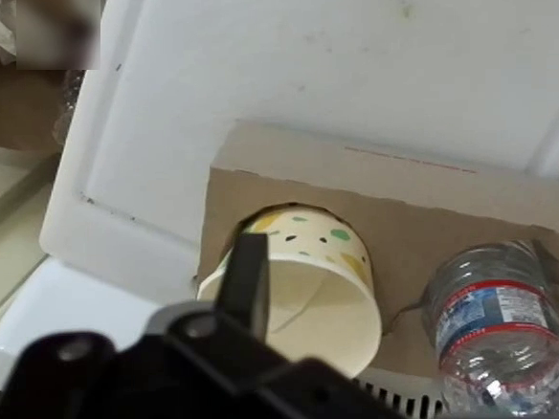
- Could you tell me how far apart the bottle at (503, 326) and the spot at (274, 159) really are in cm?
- The distance of the bottle at (503, 326) from the spot at (274, 159) is about 14.6 cm.
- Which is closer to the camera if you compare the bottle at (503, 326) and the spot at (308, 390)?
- Between the bottle at (503, 326) and the spot at (308, 390), the one closer to the camera is the spot at (308, 390).
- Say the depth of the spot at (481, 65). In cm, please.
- The spot at (481, 65) appears at a camera distance of 39.1 cm.
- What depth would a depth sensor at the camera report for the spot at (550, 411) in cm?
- The estimated depth of the spot at (550, 411) from the camera is 29.2 cm.
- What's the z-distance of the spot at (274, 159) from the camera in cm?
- Looking through the camera, the spot at (274, 159) is about 37.6 cm away.
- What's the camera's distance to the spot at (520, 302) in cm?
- The distance between the lens and the spot at (520, 302) is 32.1 cm.
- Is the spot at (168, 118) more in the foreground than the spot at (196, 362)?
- no
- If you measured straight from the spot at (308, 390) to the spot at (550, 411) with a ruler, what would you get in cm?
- As the crow flies, the spot at (308, 390) to the spot at (550, 411) is 23.6 cm.
